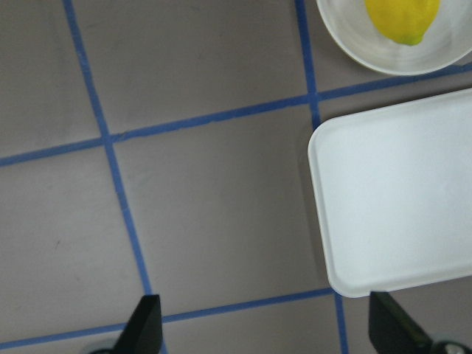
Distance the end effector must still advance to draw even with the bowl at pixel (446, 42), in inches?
8.5 in ahead.
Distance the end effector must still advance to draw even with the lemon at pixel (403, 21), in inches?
6.8 in ahead.
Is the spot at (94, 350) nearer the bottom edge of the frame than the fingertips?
Yes.
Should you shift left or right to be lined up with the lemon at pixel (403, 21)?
I'm going with right.
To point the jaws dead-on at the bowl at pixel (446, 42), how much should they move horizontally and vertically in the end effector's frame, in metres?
The alignment correction needed for the bowl at pixel (446, 42) in the tool frame is 0.205 m right and 0.175 m up.
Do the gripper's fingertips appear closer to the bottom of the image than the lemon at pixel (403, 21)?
Yes.
